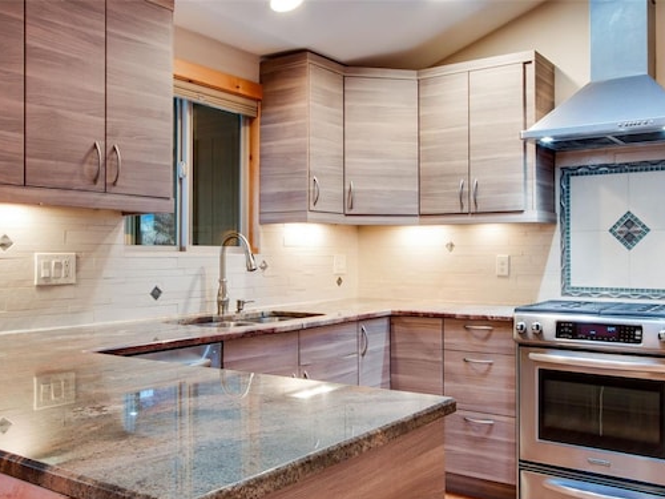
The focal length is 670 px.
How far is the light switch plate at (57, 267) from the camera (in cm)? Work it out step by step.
Edges: (34, 269), (76, 269)
True span ~ 16.9 cm
Span in the image = 76 - 34 = 42 px
Distance = focal length * true span / span in the image = 670 * 16.9 / 42 = 269.6 cm
